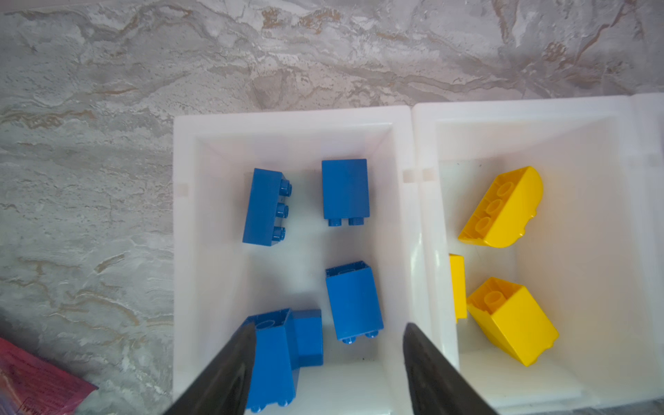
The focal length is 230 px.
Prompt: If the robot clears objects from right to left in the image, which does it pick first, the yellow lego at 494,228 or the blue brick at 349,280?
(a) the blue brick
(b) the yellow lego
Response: b

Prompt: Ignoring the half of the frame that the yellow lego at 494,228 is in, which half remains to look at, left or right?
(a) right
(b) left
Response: b

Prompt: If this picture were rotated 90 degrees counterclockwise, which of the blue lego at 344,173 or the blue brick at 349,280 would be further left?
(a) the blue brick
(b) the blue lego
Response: b

